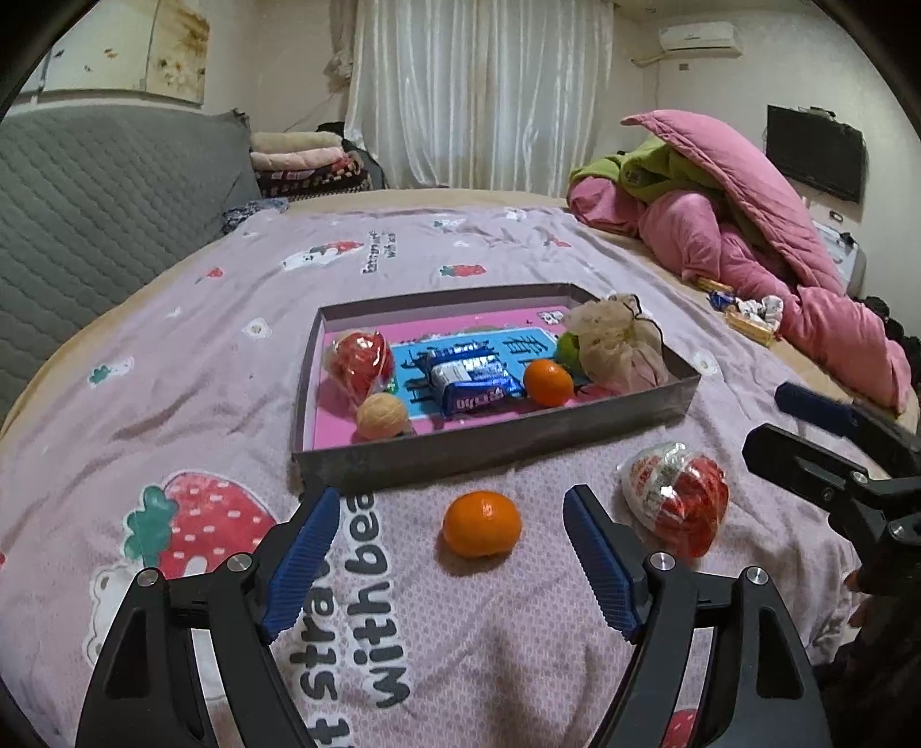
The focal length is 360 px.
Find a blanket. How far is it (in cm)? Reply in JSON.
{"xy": [172, 403], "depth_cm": 24.8}
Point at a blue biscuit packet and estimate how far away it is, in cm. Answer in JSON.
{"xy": [472, 382], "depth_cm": 24.3}
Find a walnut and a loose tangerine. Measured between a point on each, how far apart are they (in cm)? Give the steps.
Walnut: pixel (380, 415), depth ~ 21.3 cm
Loose tangerine: pixel (482, 524), depth ~ 16.2 cm
Gap in the image plane ~ 7.6 cm
Depth gap = 21.3 - 16.2 = 5.1 cm
Straight-line distance = sqrt(gap in the image plane**2 + depth gap**2) = sqrt(7.6**2 + 5.1**2) = 9.2 cm
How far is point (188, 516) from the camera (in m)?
0.164
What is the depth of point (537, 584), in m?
0.157
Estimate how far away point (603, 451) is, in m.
0.223
